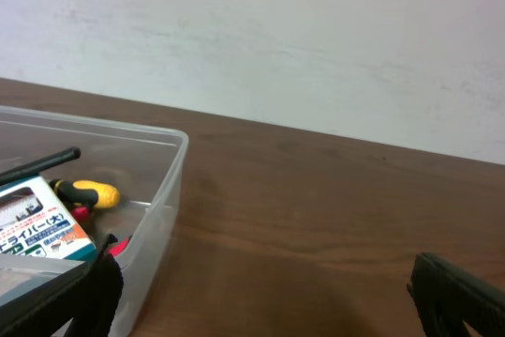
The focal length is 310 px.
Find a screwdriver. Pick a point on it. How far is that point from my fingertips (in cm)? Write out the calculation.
Where the fingertips would meet: pixel (262, 278), depth ~ 9.5 cm
Screwdriver: pixel (92, 194), depth ~ 30.1 cm
Ahead = object depth - fingertip depth = 30.1 - 9.5 = 20.6 cm
Right of the fingertips ~ -17.0 cm
Down from the fingertips ~ -0.7 cm
Straight-line distance = sqrt(ahead**2 + right**2 + down**2) = sqrt(20.6**2 + (-17.0)**2 + (-0.7)**2) = 26.7 cm
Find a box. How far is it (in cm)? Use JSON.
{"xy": [131, 153], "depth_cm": 33.4}
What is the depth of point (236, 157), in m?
0.499
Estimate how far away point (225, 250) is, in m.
0.328
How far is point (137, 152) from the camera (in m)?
0.333
